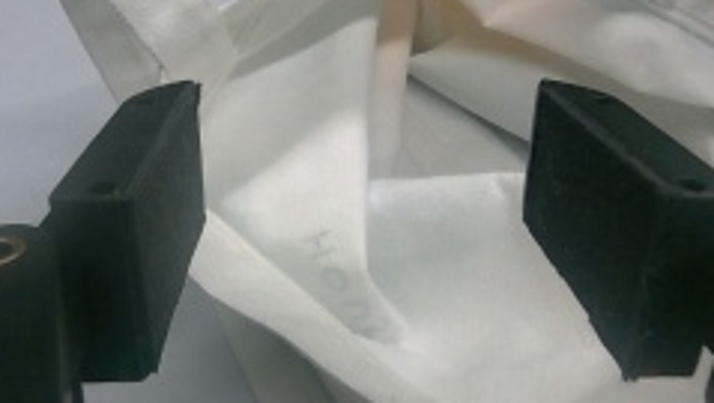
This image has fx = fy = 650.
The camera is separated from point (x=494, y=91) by 11.7 in.
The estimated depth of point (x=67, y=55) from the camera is 12.5 in.
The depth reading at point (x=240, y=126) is 9.2 in.
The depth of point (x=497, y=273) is 8.3 in.
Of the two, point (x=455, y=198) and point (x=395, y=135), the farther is point (x=395, y=135).
